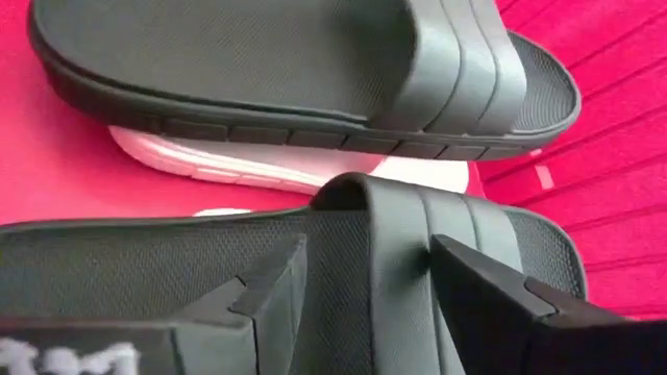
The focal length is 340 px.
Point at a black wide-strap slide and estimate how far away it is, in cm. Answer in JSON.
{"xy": [394, 77], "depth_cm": 13.9}
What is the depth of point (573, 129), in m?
0.273
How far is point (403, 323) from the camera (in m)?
0.101
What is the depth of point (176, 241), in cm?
11.9
